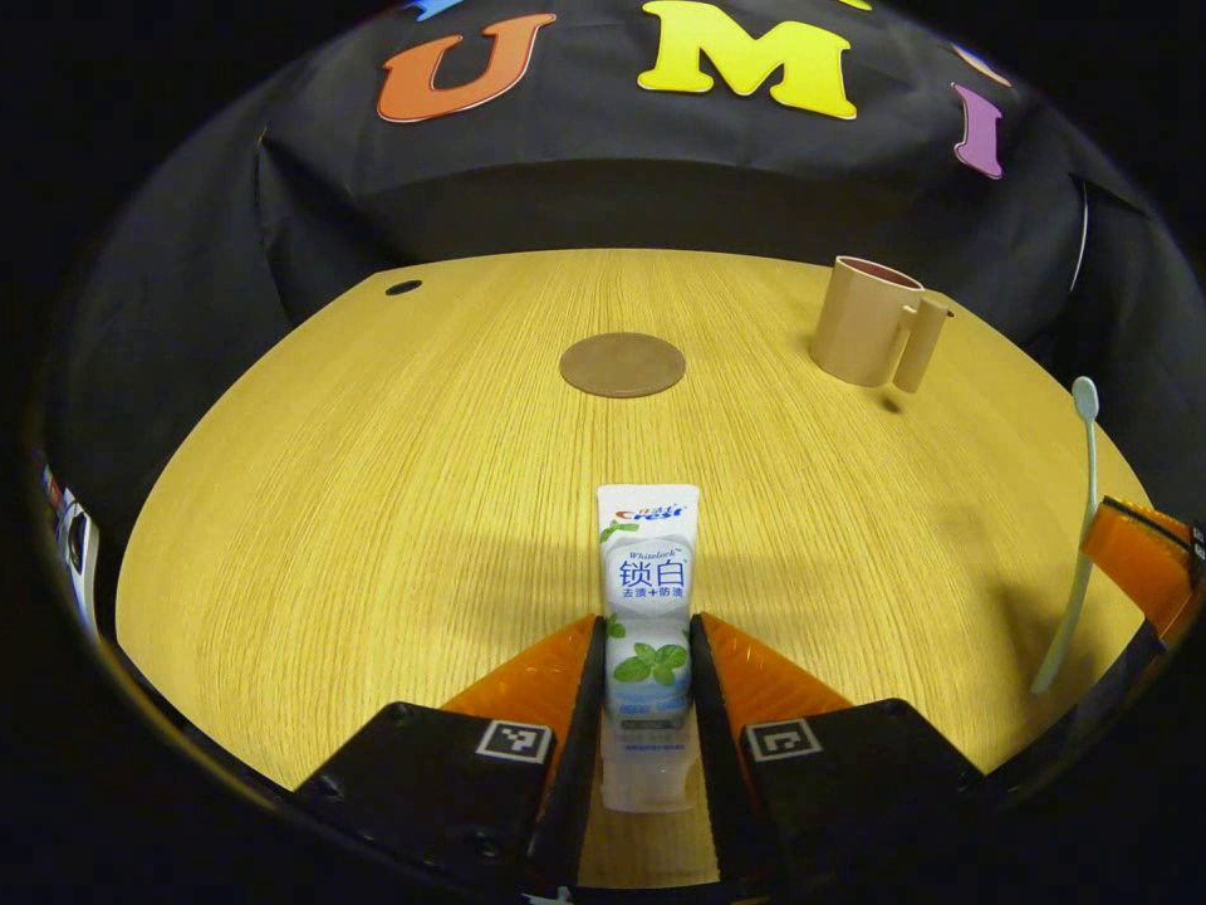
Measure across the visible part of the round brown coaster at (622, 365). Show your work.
True size ≈ 9.3 cm
Opposite edges: (559, 365), (685, 365)
Apparent size = 685 − 559 = 126 px
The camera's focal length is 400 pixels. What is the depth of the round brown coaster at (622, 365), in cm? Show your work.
Distance = focal length × true size ÷ apparent size = 400 × 9.3 ÷ 126 = 29.5 cm
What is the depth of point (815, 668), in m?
0.13
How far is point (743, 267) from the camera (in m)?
0.50
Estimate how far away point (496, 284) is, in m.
0.42
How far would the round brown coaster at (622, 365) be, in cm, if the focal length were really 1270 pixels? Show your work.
Distance = focal length × true size ÷ apparent size = 1270 × 9.3 ÷ 126 = 93.7 cm
